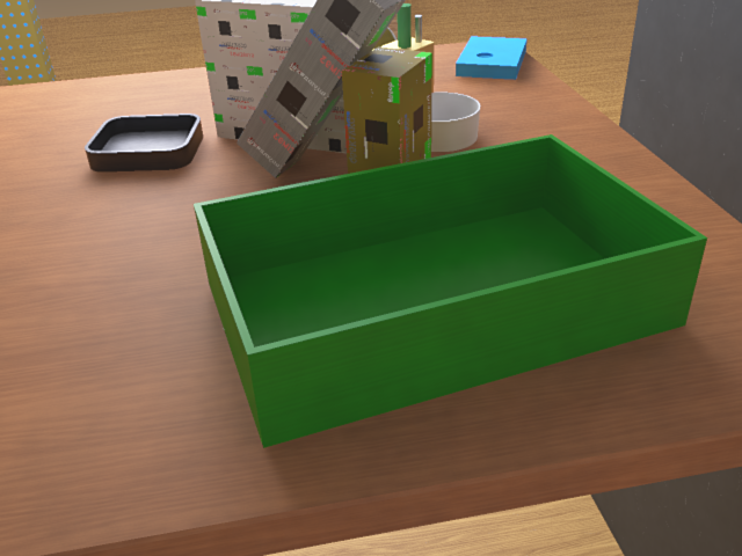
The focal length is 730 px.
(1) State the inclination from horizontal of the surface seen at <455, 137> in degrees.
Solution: 87°.
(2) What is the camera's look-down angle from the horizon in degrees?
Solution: 34°.
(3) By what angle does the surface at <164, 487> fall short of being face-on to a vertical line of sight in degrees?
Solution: 0°.
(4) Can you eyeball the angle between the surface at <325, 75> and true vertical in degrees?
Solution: 0°.
